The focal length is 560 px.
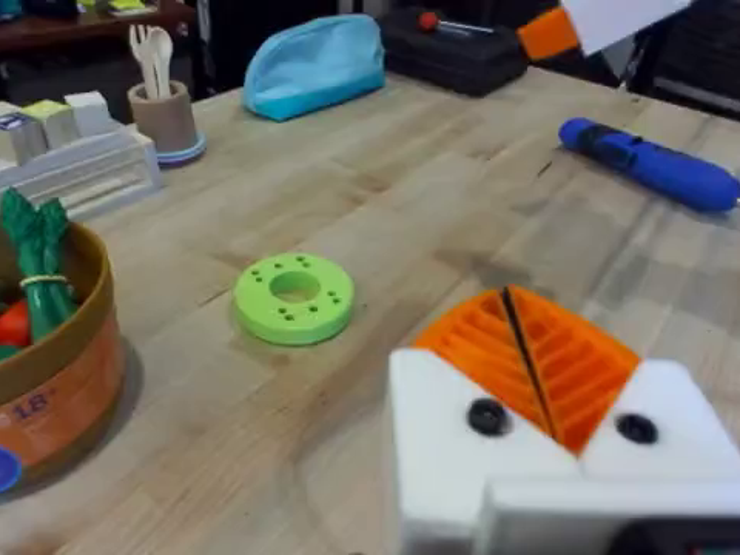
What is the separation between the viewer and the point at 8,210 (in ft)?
0.971

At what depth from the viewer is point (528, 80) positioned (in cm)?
87.4

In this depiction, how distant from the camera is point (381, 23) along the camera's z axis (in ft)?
2.781

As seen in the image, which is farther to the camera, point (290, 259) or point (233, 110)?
point (233, 110)

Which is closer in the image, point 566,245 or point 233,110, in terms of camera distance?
point 566,245

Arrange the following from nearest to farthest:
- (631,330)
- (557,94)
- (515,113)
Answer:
(631,330), (515,113), (557,94)

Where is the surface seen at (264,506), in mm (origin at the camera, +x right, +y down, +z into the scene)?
(-57, 123, 299)

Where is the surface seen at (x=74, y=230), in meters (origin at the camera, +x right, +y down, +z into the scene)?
(-0.169, -0.027, 0.319)

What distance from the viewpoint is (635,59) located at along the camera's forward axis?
5.580ft

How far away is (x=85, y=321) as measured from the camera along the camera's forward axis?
271 millimetres

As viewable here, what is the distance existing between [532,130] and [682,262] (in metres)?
0.289

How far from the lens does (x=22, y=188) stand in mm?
465

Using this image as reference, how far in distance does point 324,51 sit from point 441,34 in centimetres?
20.5

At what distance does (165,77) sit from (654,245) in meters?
0.509

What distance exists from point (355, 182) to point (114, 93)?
2.338 m

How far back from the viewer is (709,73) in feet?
5.095

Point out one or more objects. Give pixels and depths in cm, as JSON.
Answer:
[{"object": "bucket", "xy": [43, 386], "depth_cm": 26.1}]

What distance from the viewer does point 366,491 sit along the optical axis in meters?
0.310
